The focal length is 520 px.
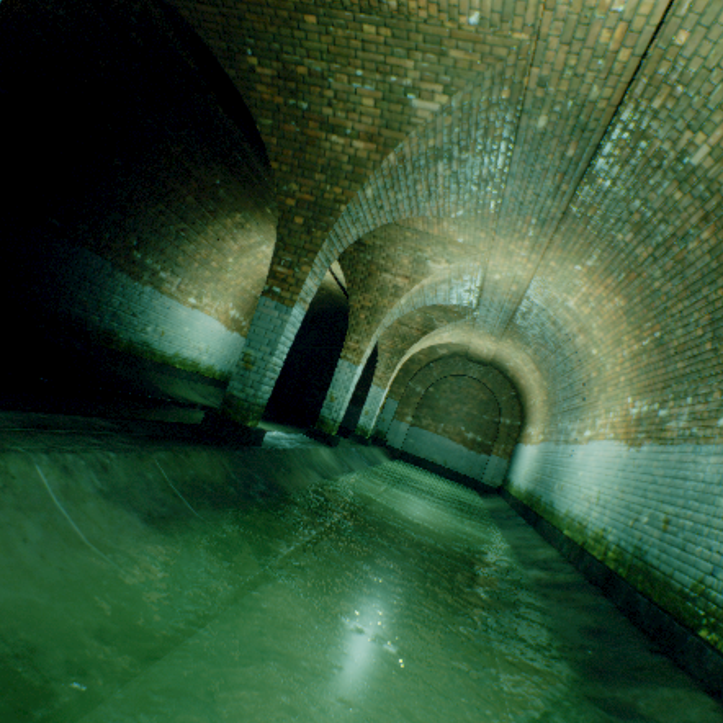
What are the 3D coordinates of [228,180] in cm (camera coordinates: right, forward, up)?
(-273, 1038, 366)

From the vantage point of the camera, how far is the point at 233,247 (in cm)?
1330

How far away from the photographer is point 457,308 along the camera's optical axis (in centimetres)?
1406

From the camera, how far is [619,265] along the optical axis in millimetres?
7326

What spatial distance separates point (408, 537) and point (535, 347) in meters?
7.89

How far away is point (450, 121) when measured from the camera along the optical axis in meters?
5.68

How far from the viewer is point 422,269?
34.4ft

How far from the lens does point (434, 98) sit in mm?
5356

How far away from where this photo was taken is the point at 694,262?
574cm

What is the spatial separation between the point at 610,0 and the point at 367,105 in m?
2.49

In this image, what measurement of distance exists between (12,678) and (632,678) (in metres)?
4.03

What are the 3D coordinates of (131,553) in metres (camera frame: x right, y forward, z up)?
(-1.30, 2.86, -1.08)

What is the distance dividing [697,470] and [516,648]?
262 cm

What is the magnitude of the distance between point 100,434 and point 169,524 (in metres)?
1.04

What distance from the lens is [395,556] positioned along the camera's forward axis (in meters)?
5.97

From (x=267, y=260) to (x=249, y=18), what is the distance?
953cm

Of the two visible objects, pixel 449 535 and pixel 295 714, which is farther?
pixel 449 535

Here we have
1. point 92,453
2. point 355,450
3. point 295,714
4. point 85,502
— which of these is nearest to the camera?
point 295,714

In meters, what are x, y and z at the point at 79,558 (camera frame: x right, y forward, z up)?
(-1.42, 2.53, -0.99)

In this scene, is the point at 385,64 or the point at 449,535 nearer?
the point at 385,64

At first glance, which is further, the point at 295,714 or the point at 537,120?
the point at 537,120

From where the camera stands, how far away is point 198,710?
2109 mm

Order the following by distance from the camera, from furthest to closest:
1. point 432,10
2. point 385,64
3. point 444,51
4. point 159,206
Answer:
point 159,206, point 385,64, point 444,51, point 432,10
